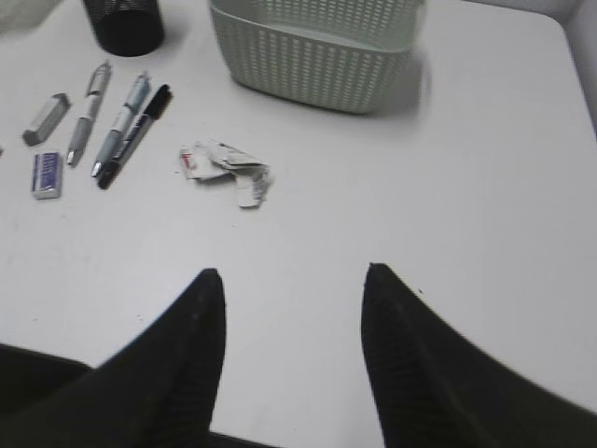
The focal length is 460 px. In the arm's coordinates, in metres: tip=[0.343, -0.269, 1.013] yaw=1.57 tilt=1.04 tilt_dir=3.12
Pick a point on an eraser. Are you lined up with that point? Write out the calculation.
Eraser: pixel (47, 184)
Spot straight below the gripper: (276, 442)
Offset right in the picture ≈ -0.200 m
Offset up in the picture ≈ 0.200 m
Picture right, in the arm's axes = (cos(yaw), sin(yaw)) = (cos(1.57), sin(1.57)) = (0.001, 1.000)
Picture up, in the arm's axes = (-sin(yaw), cos(yaw)) = (-1.000, 0.001)
Move = offset right × picture right + offset up × picture up = -0.200 × (0.001, 1.000) + 0.200 × (-1.000, 0.001) = (-0.200, -0.200) m
Goal = tip + move = (0.343, -0.269) + (-0.200, -0.200) = (0.143, -0.469) m
Distance to move = √((-0.200)² + (-0.200)²) = 0.283 m
Lined up (within 0.02 m)? 0.283 ≥ 0.02, so no
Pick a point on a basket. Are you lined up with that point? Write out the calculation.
Basket: pixel (324, 53)
Spot straight below the gripper: (276, 442)
Offset right in the picture ≈ 0.038 m
Offset up in the picture ≈ 0.307 m
Picture right, in the arm's axes = (cos(yaw), sin(yaw)) = (cos(1.57), sin(1.57)) = (0.001, 1.000)
Picture up, in the arm's axes = (-sin(yaw), cos(yaw)) = (-1.000, 0.001)
Move = offset right × picture right + offset up × picture up = 0.038 × (0.001, 1.000) + 0.307 × (-1.000, 0.001) = (-0.307, 0.038) m
Goal = tip + move = (0.343, -0.269) + (-0.307, 0.038) = (0.036, -0.231) m
Distance to move = √((-0.307)² + 0.038²) = 0.309 m
Lined up (within 0.02 m)? 0.309 ≥ 0.02, so no
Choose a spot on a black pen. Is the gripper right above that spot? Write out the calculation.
Black pen: pixel (159, 103)
Spot straight below the gripper: (276, 442)
Offset right in the picture ≈ -0.123 m
Offset up in the picture ≈ 0.309 m
Picture right, in the arm's axes = (cos(yaw), sin(yaw)) = (cos(1.57), sin(1.57)) = (0.001, 1.000)
Picture up, in the arm's axes = (-sin(yaw), cos(yaw)) = (-1.000, 0.001)
Move = offset right × picture right + offset up × picture up = -0.123 × (0.001, 1.000) + 0.309 × (-1.000, 0.001) = (-0.309, -0.123) m
Goal = tip + move = (0.343, -0.269) + (-0.309, -0.123) = (0.034, -0.392) m
Distance to move = √((-0.309)² + (-0.123)²) = 0.333 m
Lined up (within 0.02 m)? 0.333 ≥ 0.02, so no
